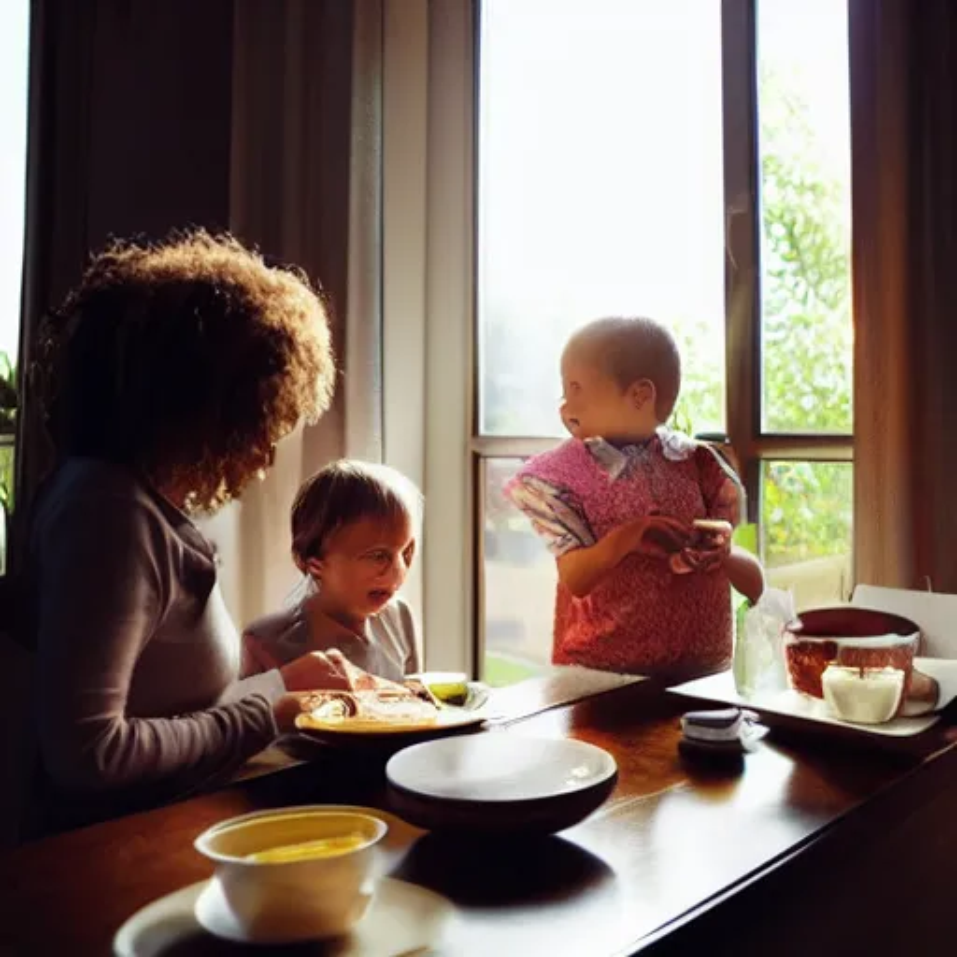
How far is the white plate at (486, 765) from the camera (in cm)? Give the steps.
Endpoints: (386, 765), (616, 765)
Real size ≈ 20.0 cm
Size in the image = 616 - 386 = 230 px
Focal length ≈ 1050 px
Distance = focal length × real size / size in the image = 1050 × 20.0 / 230 = 91.3 cm
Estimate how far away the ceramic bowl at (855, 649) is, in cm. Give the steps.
Endpoints: (784, 648), (918, 648)
Real size ≈ 15.4 cm
Size in the image = 918 - 784 = 134 px
Distance = focal length × real size / size in the image = 1050 × 15.4 / 134 = 120.7 cm
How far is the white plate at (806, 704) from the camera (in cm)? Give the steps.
Endpoints: (668, 691), (956, 674)
Real size ≈ 33.1 cm
Size in the image = √((956 - 668)² + (691 - 674)²) = 289 px
Distance = focal length × real size / size in the image = 1050 × 33.1 / 289 = 120.3 cm
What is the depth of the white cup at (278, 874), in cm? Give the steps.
Endpoints: (194, 842), (381, 842)
Real size ≈ 11.7 cm
Size in the image = 381 - 194 = 187 px
Distance = focal length × real size / size in the image = 1050 × 11.7 / 187 = 65.7 cm
